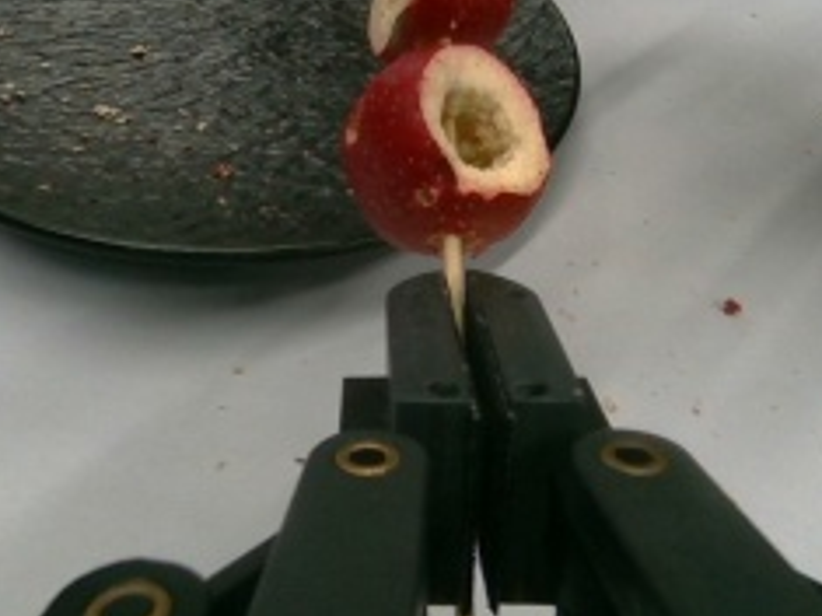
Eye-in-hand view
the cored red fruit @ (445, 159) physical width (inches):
1
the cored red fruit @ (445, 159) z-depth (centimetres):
10
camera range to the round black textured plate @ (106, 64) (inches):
9
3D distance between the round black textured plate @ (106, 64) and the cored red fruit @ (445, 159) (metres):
0.16
